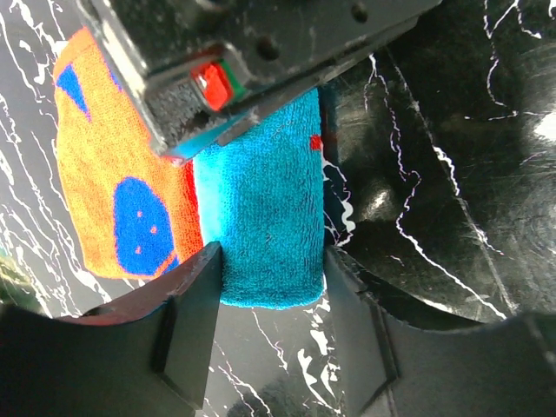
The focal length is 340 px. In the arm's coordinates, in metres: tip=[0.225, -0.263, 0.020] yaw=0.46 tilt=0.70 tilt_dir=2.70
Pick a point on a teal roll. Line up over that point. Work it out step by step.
Teal roll: pixel (265, 218)
Where the gripper would land: (274, 255)
Error right in the picture ≈ 0.002 m
Error up in the picture ≈ 0.021 m
Picture right, in the arm's axes = (cos(yaw), sin(yaw)) = (cos(0.46), sin(0.46)) = (0.896, 0.444)
Picture up, in the arm's axes = (-sin(yaw), cos(yaw)) = (-0.444, 0.896)
Move = error right × picture right + error up × picture up = 0.002 × (0.896, 0.444) + 0.021 × (-0.444, 0.896) = (-0.008, 0.020) m
New position = tip + move = (0.225, -0.263) + (-0.008, 0.020) = (0.217, -0.243) m
Distance to move = √((-0.008)² + 0.020²) = 0.022 m
Already lined up (within 0.02 m)? 0.022 ≥ 0.02, so no
